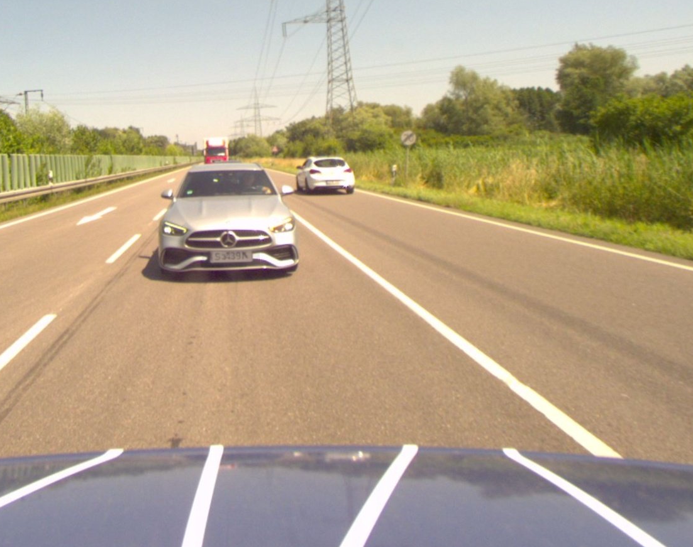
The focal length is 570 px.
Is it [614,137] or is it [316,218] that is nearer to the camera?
[316,218]

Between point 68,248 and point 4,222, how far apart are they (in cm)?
575

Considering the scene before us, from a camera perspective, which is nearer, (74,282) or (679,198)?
(74,282)

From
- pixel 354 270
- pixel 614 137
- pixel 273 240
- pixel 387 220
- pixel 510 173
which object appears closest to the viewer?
pixel 273 240

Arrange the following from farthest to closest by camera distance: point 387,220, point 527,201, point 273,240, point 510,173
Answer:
point 510,173, point 527,201, point 387,220, point 273,240

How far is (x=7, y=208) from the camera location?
1660cm

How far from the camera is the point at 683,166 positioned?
457 inches

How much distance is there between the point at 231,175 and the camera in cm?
903

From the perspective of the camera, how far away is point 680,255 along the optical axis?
9.22m

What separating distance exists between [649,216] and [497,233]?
2708mm

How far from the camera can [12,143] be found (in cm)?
2139

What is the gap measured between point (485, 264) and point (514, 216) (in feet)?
16.5

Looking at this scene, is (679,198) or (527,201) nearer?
(679,198)

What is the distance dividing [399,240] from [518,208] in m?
6.48

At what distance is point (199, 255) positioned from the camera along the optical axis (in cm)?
703

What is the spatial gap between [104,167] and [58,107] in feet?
18.6

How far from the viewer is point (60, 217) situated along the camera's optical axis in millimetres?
15741

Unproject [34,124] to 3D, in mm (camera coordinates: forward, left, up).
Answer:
(30451, 18619, 8597)

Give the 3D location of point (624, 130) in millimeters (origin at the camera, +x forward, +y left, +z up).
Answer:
(25519, -10844, 5960)

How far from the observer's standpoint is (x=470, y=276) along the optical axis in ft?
27.1

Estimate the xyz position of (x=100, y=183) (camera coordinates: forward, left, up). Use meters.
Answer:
(29.01, 13.39, 4.66)

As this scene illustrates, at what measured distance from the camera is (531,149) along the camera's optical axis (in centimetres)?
1982

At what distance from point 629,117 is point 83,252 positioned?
22.9m
